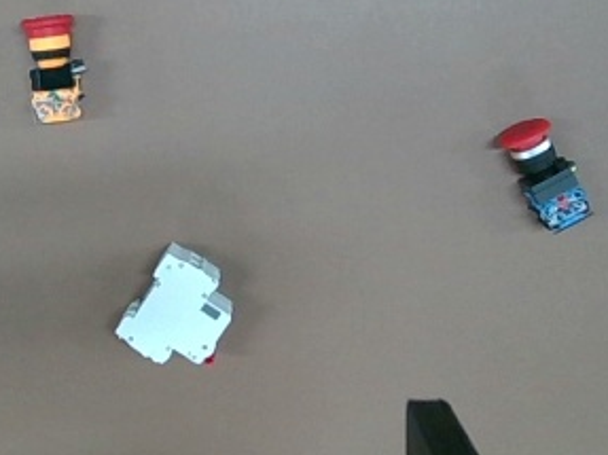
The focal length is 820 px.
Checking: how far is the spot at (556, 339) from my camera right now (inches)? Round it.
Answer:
~26 inches
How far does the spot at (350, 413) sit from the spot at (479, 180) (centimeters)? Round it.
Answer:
~21 centimeters
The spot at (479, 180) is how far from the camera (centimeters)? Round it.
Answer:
~63 centimeters
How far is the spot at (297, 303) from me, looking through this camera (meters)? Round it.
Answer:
~0.65 meters
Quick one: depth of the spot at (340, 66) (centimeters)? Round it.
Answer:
~61 centimeters
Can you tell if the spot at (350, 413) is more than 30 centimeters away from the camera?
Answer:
yes
